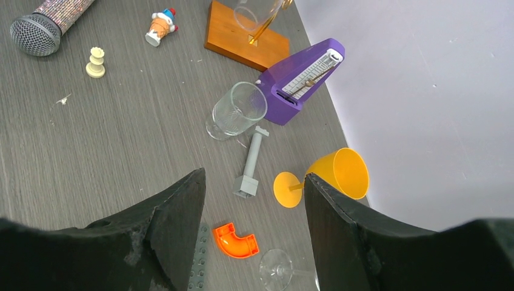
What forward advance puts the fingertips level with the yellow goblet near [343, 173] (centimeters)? 17 cm
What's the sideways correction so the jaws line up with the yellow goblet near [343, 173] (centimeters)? right 15 cm
